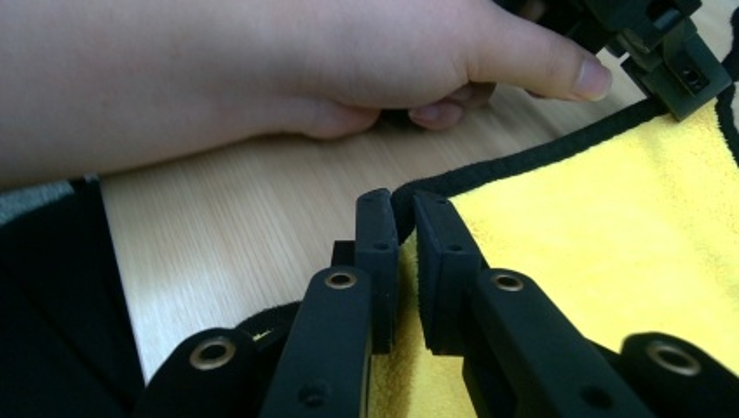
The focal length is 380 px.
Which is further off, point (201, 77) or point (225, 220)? Point (225, 220)
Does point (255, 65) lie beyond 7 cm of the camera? Yes
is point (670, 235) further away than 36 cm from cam No
